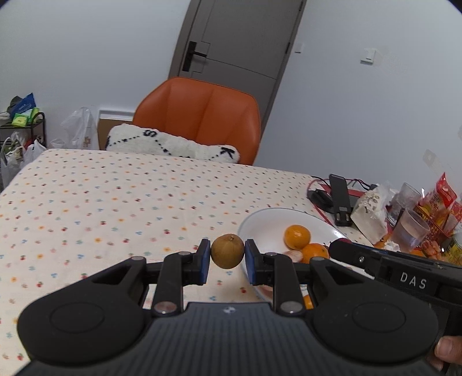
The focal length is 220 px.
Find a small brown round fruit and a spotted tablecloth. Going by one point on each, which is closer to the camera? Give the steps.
Small brown round fruit: at (227, 251), depth: about 14.1 cm
Spotted tablecloth: at (115, 202), depth: about 28.7 cm
Depths: 14.1 < 28.7
Closer to the camera: small brown round fruit
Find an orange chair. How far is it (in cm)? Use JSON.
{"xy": [199, 116], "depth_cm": 77.0}
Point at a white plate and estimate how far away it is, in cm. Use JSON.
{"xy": [260, 221], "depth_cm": 29.6}
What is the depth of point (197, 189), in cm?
38.4
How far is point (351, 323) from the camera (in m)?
0.046
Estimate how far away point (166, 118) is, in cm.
74.7
